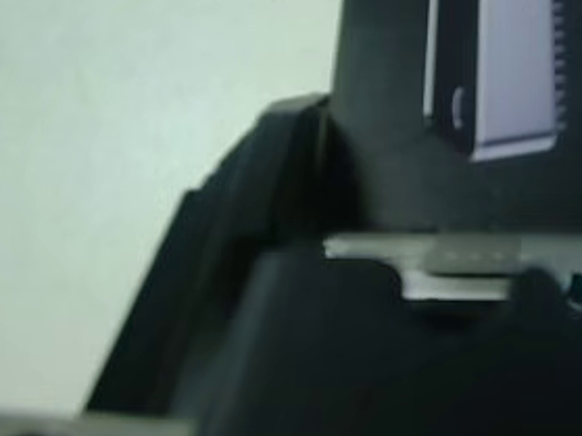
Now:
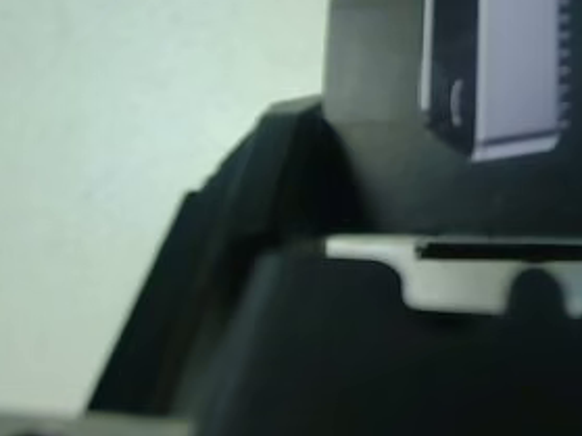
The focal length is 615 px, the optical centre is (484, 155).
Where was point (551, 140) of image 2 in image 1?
moved
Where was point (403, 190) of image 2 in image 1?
moved
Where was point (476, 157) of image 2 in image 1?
moved
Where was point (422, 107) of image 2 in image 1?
moved
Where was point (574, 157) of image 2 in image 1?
moved
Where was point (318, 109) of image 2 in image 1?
on the gripper
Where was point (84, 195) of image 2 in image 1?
[93, 268]
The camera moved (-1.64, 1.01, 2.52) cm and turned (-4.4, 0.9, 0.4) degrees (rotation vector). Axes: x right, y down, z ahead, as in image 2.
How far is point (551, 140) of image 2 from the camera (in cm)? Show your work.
Same point in image 1: it moved, so can't triangulate
Depth by eye ≈ 9.8 cm
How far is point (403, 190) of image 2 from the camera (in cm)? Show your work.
Same point in image 1: it moved, so can't triangulate
Depth by eye ≈ 9.9 cm
